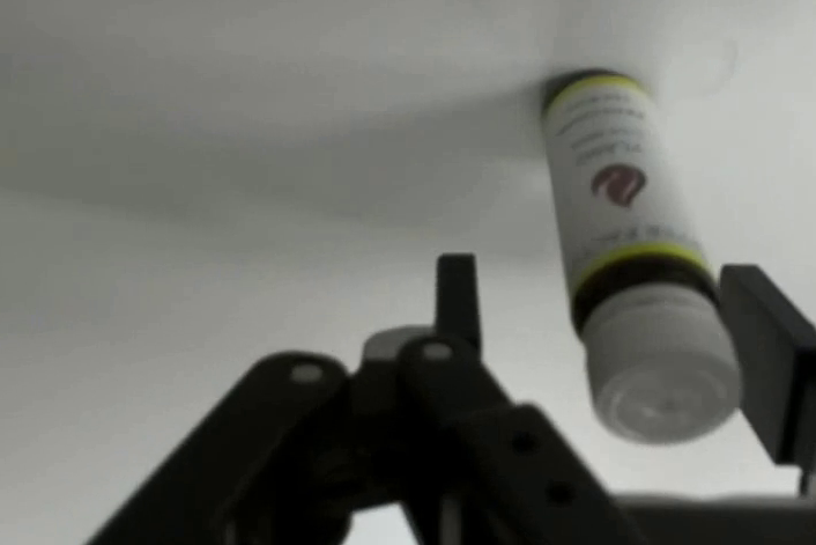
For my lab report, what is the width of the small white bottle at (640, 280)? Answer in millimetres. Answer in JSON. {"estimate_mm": 20}
